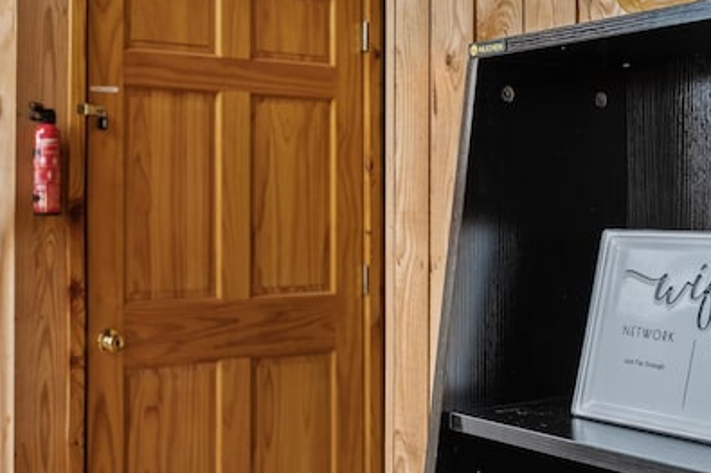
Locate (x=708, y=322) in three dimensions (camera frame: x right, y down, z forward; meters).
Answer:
(0.37, 0.09, 1.15)

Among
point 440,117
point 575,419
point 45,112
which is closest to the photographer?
point 575,419

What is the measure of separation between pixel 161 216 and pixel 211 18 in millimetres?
613

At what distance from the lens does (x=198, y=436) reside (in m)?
3.19

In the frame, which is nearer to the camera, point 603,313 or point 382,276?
point 603,313

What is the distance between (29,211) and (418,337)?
1474 millimetres

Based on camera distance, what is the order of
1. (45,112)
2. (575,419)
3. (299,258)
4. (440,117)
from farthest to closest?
(299,258) > (45,112) > (440,117) > (575,419)

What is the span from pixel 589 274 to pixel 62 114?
192cm

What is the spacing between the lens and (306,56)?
11.2 ft

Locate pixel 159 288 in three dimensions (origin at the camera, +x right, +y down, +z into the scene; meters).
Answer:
(-0.57, 0.15, 3.11)

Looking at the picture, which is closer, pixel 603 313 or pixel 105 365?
pixel 603 313

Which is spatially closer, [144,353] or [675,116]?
[675,116]

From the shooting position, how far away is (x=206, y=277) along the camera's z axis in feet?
10.5

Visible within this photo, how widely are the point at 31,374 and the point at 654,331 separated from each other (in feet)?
6.74

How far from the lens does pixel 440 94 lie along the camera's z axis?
173 cm

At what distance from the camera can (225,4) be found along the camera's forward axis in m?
3.21

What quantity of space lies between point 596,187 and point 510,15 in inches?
13.8

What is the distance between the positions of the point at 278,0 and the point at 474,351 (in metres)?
2.26

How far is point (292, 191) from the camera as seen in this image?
3.38m

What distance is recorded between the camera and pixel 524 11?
158cm

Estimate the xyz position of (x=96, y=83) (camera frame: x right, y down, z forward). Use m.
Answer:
(-0.72, -0.43, 2.97)

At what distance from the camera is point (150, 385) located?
10.2 ft

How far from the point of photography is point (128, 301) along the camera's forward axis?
3.04 meters
